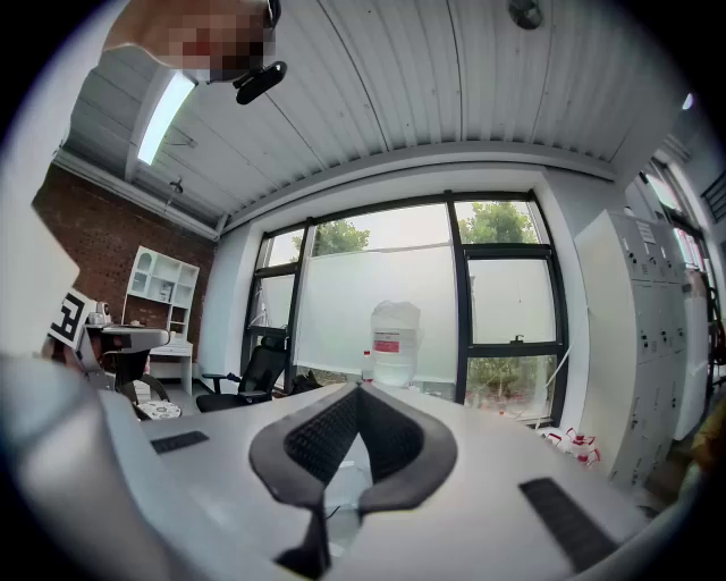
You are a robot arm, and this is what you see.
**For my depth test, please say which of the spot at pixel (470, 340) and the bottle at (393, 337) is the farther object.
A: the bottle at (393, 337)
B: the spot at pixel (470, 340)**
B

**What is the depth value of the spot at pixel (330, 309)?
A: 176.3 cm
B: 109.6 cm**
A

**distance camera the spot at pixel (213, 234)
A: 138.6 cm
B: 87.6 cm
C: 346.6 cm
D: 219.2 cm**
D

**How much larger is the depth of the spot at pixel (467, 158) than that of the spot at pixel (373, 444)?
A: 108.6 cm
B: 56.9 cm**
A

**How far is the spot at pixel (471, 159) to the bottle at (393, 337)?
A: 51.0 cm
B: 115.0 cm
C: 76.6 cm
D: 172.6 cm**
D

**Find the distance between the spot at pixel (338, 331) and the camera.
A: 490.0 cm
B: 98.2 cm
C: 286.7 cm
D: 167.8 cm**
D

